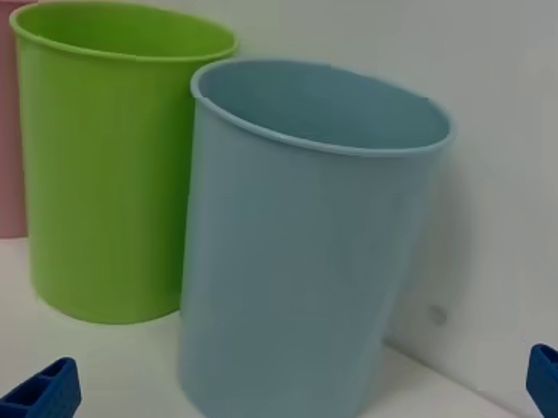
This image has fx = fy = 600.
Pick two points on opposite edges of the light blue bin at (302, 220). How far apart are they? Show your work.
True size ≈ 13.9 cm
Edges: (186, 246), (407, 256)
Apparent size = √((407 − 186)² + (256 − 246)²) = 221 px
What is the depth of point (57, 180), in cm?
42.9
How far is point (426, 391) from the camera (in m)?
0.475
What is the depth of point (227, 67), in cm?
40.5
